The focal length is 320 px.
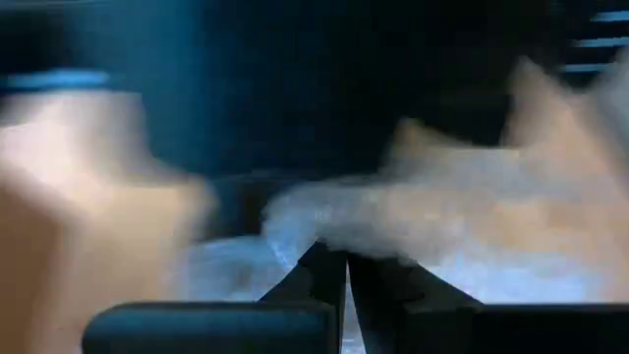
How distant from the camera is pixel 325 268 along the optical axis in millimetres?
71

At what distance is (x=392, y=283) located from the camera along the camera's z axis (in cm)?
6.5

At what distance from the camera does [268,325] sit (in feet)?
0.115

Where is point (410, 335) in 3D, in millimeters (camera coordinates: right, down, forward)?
(16, 26, 54)

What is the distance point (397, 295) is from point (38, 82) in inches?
3.81

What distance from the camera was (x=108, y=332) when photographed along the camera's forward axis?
0.035 meters

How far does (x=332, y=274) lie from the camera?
2.68 inches

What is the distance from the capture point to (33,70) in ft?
0.249

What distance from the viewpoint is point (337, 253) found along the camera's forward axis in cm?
8.0

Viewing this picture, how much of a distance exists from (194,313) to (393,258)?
0.054m

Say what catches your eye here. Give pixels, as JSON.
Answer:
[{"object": "bubble wrap", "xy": [314, 221]}]

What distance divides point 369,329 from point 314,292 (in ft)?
0.089

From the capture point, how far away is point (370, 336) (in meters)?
0.078

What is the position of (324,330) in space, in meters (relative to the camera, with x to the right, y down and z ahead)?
(0.001, 0.017, 0.035)

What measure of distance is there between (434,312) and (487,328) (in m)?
0.012
